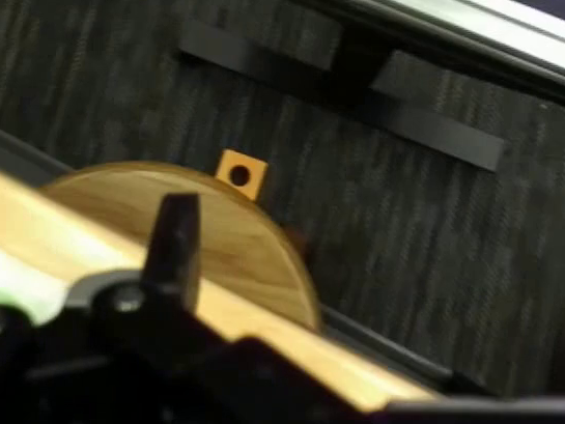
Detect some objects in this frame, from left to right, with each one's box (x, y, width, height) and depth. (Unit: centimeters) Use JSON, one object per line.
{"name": "round wooden stool", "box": [41, 162, 280, 169], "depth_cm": 77.4}
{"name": "orange object", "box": [215, 149, 52, 52], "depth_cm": 152.9}

